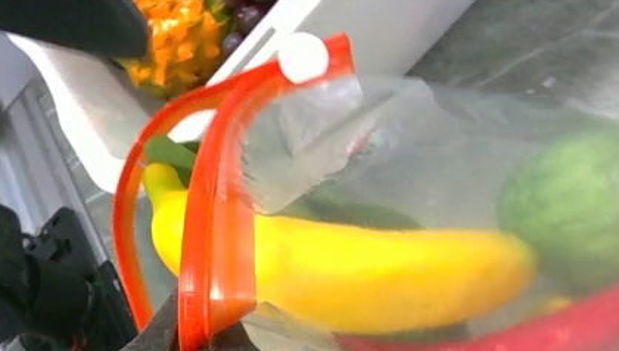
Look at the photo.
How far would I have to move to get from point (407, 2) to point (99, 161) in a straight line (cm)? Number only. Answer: 19.6
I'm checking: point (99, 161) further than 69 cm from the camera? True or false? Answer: false
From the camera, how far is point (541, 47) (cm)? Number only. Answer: 41.4
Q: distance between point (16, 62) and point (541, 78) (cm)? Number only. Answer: 53.4
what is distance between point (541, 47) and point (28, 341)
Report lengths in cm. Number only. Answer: 44.7
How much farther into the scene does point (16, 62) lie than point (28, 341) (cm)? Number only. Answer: 16.2
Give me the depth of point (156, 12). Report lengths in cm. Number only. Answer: 45.6
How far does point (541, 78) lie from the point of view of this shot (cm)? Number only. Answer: 40.6
